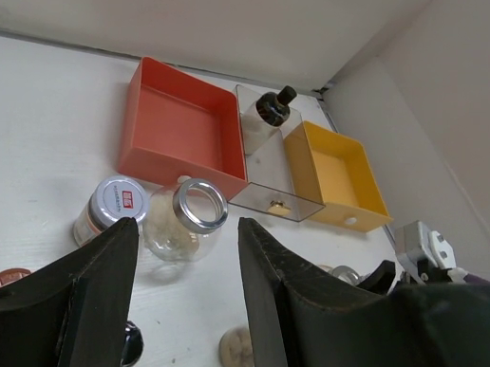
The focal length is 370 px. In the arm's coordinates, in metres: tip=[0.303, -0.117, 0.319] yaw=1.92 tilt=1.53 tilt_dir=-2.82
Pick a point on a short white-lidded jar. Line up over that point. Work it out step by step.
Short white-lidded jar: pixel (120, 197)
Where the gripper would land: (44, 361)
Error right in the image ≈ 0.026 m
Error up in the image ≈ 0.148 m
Image right, in the arm's axes = (cos(yaw), sin(yaw)) = (cos(1.92), sin(1.92)) = (-0.342, 0.940)
Image up, in the arm's axes = (-sin(yaw), cos(yaw)) = (-0.940, -0.342)
Move = error right * image right + error up * image up = 0.026 * (-0.342, 0.940) + 0.148 * (-0.940, -0.342) = (-0.148, -0.026) m
Goal = tip + move = (0.303, -0.117) + (-0.148, -0.026) = (0.155, -0.143) m
Distance to move = sqrt((-0.148)^2 + (-0.026)^2) = 0.150 m
Lined up before moving (within 0.02 m)? 0.150 >= 0.02, so no
